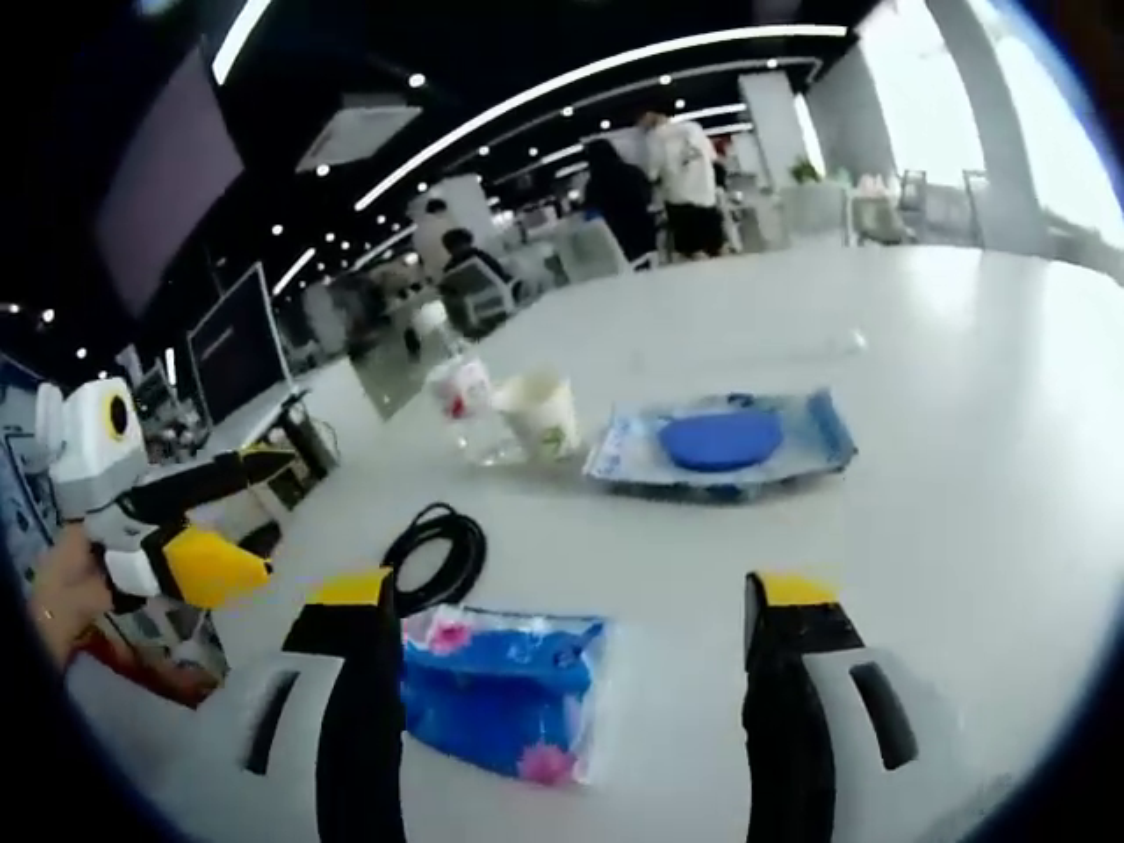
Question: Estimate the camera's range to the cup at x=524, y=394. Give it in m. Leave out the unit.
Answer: 0.336

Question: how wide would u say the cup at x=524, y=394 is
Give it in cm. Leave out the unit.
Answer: 5.9

